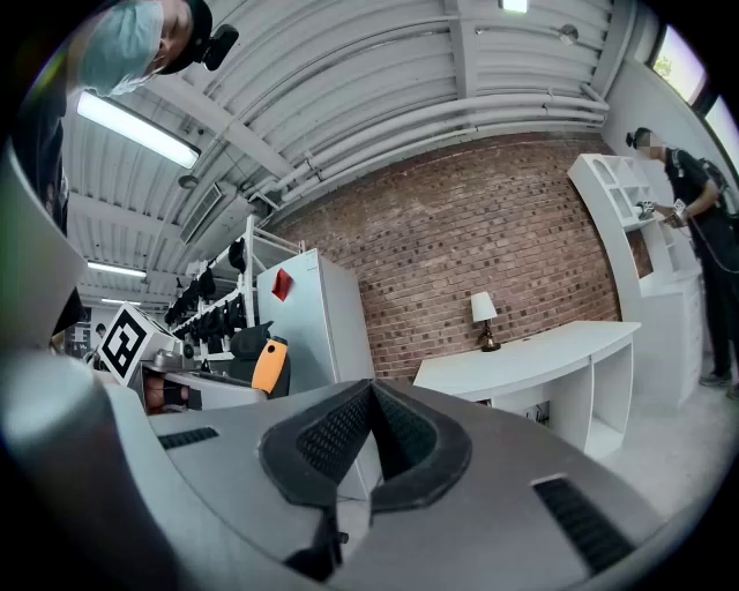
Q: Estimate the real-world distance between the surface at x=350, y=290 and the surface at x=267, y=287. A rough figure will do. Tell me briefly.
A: Somewhere around 56 cm.
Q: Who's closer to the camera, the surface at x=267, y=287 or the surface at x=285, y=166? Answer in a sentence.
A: The nearer one is the surface at x=267, y=287.
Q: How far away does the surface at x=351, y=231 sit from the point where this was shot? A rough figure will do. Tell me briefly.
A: 159 cm or so.
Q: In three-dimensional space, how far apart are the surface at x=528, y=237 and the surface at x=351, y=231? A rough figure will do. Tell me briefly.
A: Just about 152 cm.
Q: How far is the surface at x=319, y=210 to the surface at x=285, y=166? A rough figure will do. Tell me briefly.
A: Around 61 cm, point to point.
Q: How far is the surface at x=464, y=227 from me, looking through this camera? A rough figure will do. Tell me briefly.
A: 124 cm or so.
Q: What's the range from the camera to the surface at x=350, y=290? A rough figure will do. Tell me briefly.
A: Roughly 124 cm from the viewpoint.
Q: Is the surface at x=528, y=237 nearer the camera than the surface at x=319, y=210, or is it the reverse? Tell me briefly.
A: Going with the surface at x=528, y=237.
